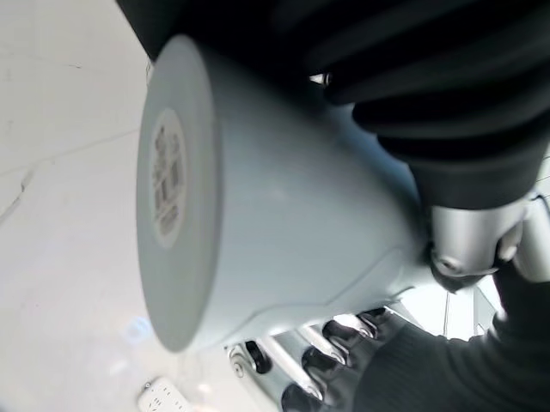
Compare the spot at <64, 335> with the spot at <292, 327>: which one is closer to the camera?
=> the spot at <292, 327>
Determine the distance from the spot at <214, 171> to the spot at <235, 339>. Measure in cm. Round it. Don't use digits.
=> four centimetres
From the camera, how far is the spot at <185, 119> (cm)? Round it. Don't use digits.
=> six centimetres
